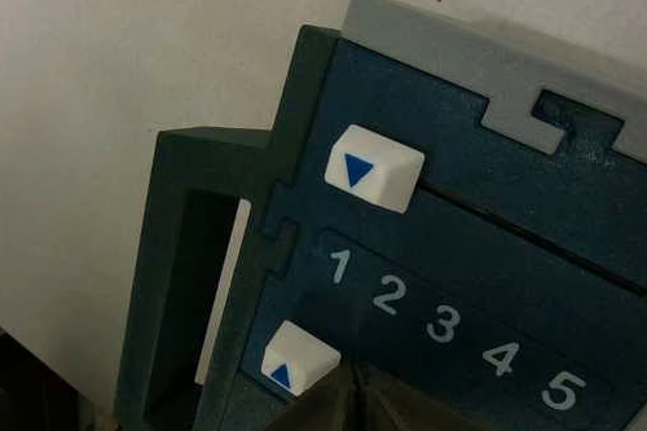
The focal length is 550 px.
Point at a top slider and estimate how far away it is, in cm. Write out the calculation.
Position in the image: (375, 170)
Edges: (332, 151), (415, 185)
Size in pixels = sqrt((415 - 332)^2 + (185 - 151)^2) = 90 px
True size: about 1.9 cm
Depth = focal length * true size / size in pixels = 550 * 1.9 / 90 = 11.6 cm
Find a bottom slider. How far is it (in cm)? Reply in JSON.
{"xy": [300, 357], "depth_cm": 14.1}
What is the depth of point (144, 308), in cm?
18.3
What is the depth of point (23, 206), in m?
0.34
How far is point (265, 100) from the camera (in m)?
0.23
